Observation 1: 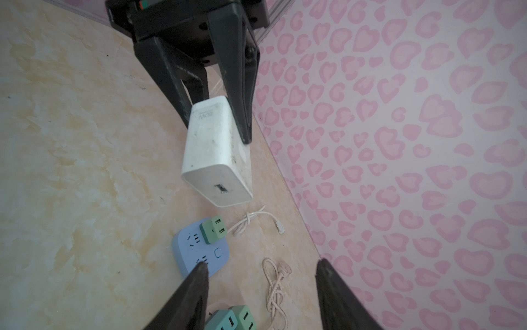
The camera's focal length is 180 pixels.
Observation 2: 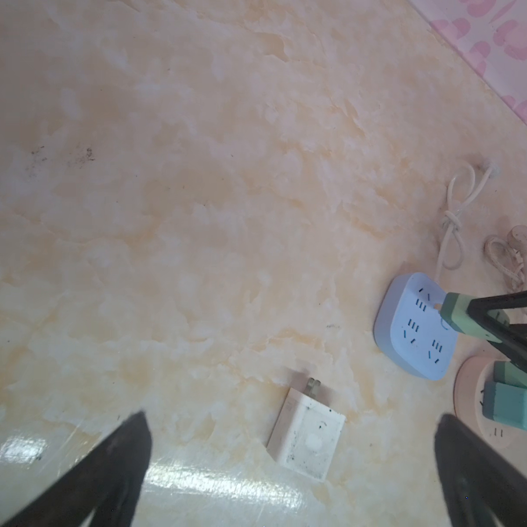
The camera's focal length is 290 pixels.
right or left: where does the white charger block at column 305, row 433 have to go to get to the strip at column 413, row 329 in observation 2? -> right
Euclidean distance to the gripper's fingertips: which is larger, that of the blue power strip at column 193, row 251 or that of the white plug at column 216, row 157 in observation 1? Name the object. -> blue power strip
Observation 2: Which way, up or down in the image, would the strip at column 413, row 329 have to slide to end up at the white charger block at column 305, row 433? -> down
